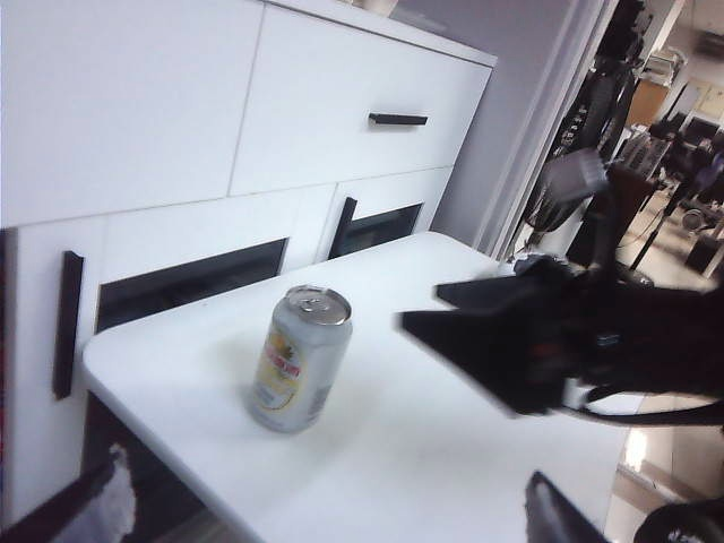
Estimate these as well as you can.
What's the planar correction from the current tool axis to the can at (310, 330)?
Aligning the claw with the can at (310, 330) in the gripper's frame takes 39 millimetres to the left and 146 millimetres down.
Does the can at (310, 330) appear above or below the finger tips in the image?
In the image, the can at (310, 330) is above the finger tips.
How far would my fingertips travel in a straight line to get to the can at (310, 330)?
Measured from the fingertips, the can at (310, 330) is 294 millimetres away.
